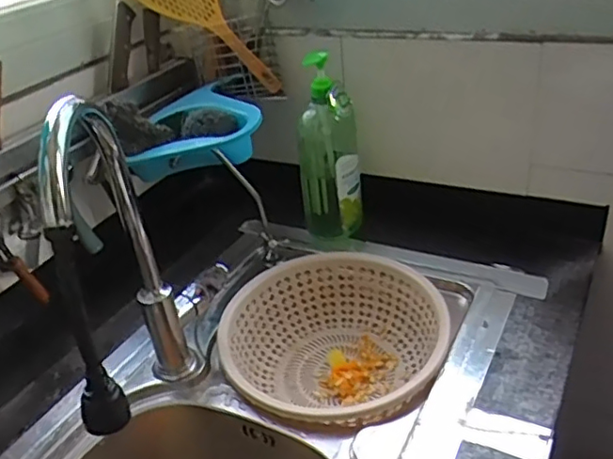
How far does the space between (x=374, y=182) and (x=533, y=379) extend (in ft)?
1.517

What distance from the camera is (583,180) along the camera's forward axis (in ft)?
3.003

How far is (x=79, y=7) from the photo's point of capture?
3.233 feet

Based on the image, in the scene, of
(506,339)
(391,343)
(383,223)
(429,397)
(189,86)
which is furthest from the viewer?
(189,86)

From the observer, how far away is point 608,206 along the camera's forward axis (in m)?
0.920

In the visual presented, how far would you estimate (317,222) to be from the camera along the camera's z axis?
1047mm

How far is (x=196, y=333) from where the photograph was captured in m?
0.873

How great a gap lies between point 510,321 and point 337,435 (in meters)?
0.280

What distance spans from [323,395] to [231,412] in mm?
159

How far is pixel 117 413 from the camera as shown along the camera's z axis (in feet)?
1.726

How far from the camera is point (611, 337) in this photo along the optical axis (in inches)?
41.05

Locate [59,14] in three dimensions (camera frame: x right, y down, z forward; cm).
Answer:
(-39.4, -34.3, 97.0)

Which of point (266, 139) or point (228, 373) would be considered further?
point (266, 139)

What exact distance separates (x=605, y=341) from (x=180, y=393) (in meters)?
0.727

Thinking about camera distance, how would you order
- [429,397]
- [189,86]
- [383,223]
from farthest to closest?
[189,86] > [383,223] > [429,397]

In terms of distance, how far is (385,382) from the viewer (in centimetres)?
86.2

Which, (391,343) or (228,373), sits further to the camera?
(391,343)

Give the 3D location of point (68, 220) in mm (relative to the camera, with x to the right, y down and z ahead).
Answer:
(-186, -7, 473)

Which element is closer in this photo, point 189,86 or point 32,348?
point 32,348

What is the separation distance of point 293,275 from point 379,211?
20.1cm

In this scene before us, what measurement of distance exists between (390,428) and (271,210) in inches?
23.80

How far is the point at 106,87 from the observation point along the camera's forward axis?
0.993 metres

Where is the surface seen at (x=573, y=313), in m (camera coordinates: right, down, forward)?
(0.356, 0.112, 0.812)
